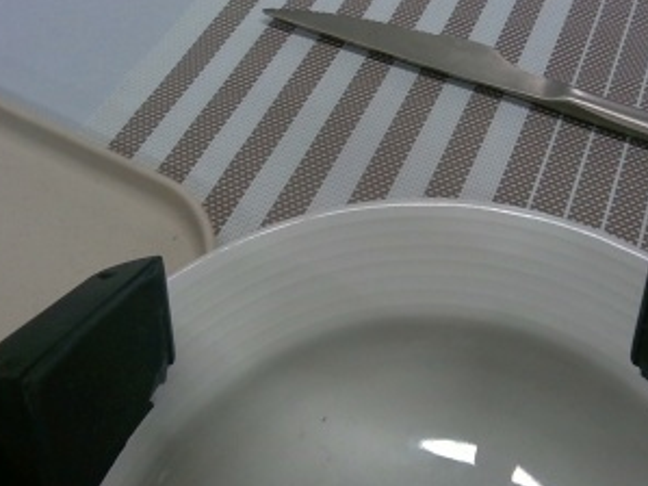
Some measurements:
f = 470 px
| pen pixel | not in view |
| estimated depth of pixel 521,363 | 0.118m |
| plate pixel | 419,298 |
| deeper object, pixel 462,150 vs pixel 280,400 | pixel 462,150 |
